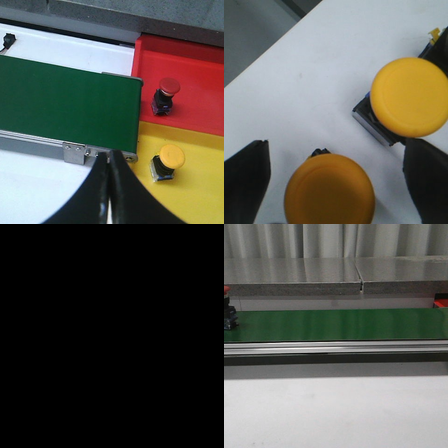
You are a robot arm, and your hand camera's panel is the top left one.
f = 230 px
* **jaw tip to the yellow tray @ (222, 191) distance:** 0.345 metres
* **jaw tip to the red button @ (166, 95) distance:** 0.321 metres
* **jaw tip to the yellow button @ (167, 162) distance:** 0.232 metres
